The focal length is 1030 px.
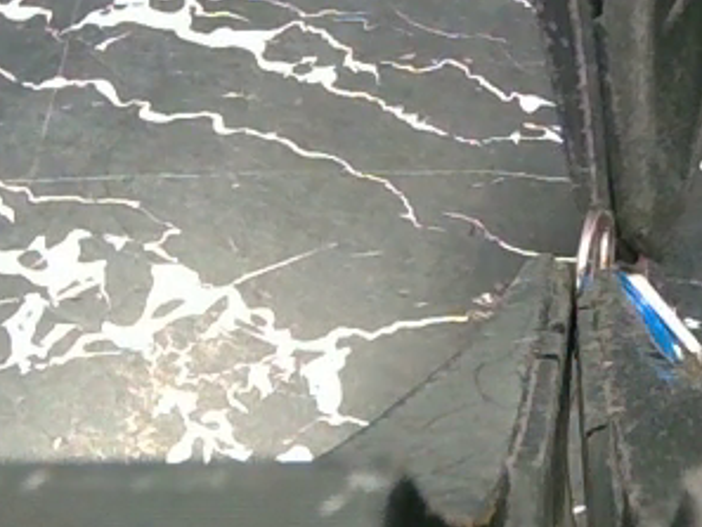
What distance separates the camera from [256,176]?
323mm

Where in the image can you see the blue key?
(658,317)

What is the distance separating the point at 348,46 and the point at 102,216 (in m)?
0.095

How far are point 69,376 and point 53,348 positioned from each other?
0.011 m

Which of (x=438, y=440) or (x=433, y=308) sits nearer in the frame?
(x=438, y=440)

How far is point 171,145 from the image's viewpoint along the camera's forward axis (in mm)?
333

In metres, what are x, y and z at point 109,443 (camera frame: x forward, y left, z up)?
(0.281, 0.058, -0.044)

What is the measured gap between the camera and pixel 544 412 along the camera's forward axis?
0.298 ft

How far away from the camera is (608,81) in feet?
0.495

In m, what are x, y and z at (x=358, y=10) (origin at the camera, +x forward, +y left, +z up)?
(0.359, -0.003, 0.088)

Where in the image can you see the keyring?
(596, 242)

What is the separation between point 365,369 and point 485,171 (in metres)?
0.074

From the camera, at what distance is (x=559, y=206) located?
0.304 metres

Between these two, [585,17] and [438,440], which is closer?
[438,440]

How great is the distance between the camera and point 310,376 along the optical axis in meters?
0.284

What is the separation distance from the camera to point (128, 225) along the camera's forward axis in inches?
12.52

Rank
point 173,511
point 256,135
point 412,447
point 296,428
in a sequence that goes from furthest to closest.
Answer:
point 256,135 > point 296,428 > point 412,447 > point 173,511

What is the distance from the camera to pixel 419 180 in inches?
12.41
